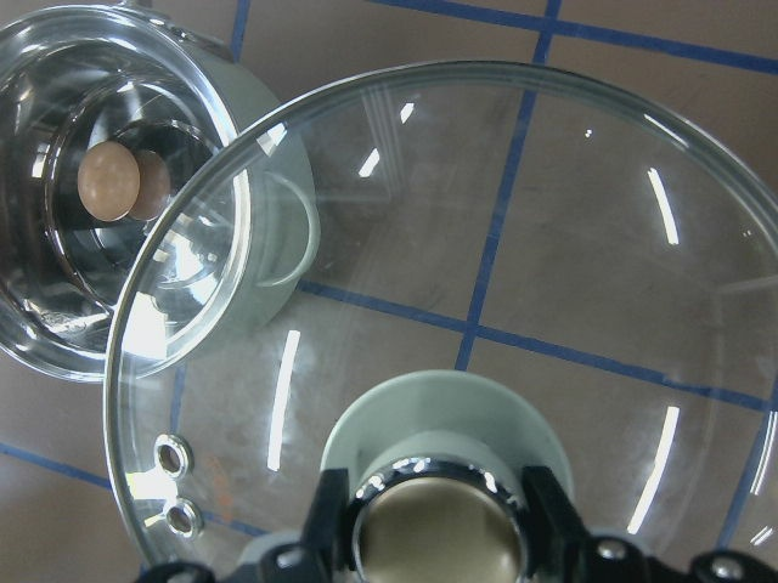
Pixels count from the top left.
<question>How long is the tan egg at (110, 175) in actual size, in cm?</question>
<answer>5.6</answer>
<question>What's the z-distance of the tan egg at (110, 175) from the camera, in cm?</question>
<answer>39.6</answer>
